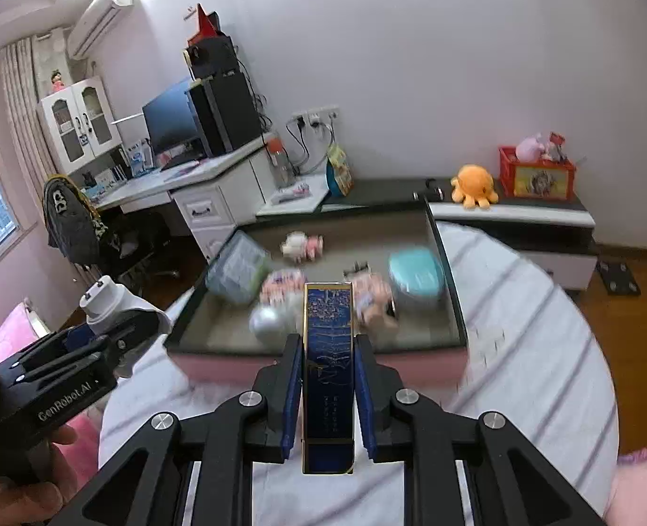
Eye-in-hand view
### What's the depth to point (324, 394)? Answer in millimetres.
Approximately 98 mm.

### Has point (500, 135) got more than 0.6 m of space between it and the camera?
Yes.

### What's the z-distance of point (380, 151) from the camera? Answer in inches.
Approximately 52.1 in.

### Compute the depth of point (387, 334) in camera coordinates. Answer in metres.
Approximately 0.265 m.

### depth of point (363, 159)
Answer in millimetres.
Approximately 1381 mm.

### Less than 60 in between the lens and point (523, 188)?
Yes.

